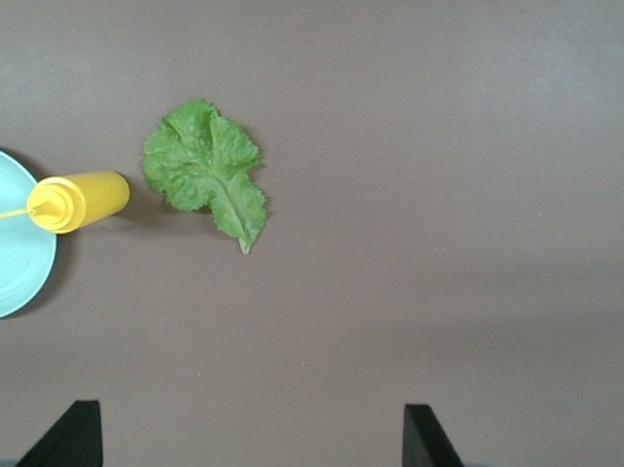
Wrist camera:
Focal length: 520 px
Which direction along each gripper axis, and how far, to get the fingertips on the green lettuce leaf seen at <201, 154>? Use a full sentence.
The hand-frame displacement from the fingertips to the green lettuce leaf seen at <201, 154> is 8.2 cm to the left, 9.4 cm up and 39.8 cm forward.
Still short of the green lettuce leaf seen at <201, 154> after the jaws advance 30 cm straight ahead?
yes
